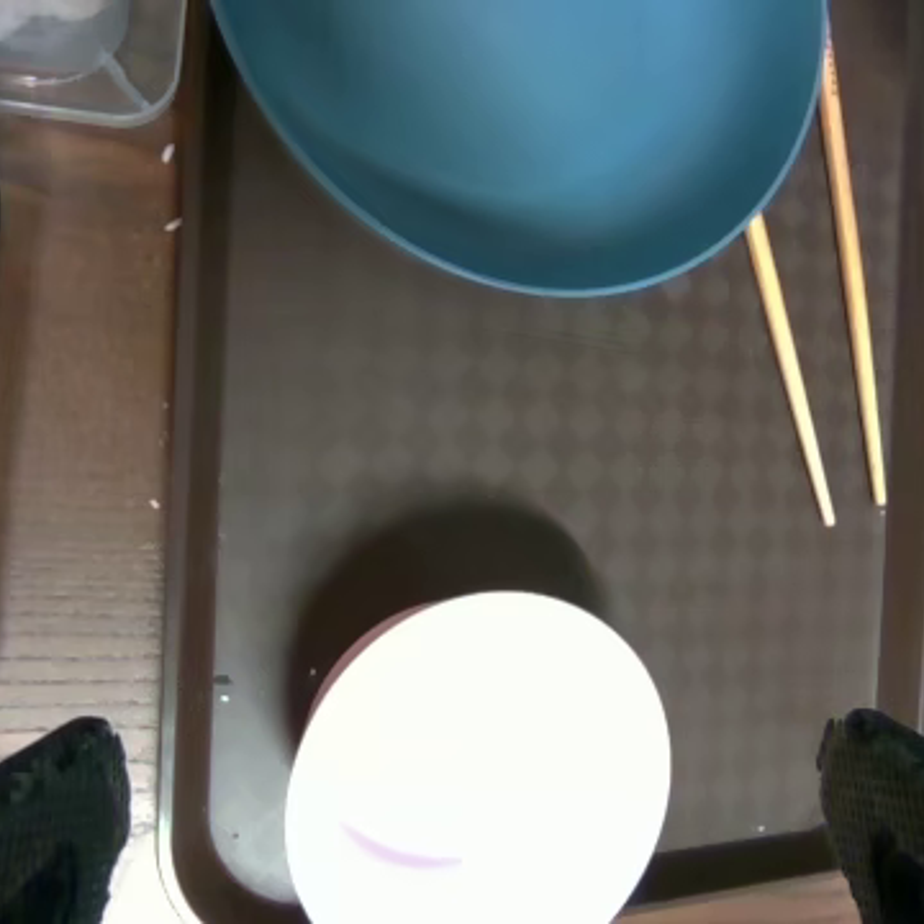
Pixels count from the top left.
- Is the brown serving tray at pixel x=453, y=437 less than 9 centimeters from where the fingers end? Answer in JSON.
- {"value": false}
